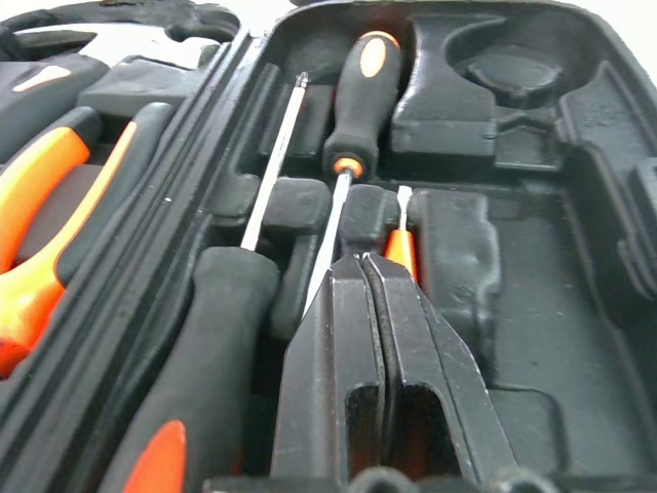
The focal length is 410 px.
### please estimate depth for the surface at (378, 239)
About 11.5 centimetres

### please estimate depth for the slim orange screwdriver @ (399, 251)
About 11.3 centimetres

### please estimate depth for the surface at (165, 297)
About 10.6 centimetres

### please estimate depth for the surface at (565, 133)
About 13.4 centimetres

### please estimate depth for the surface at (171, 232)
About 11.3 centimetres

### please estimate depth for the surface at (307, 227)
About 11.8 centimetres

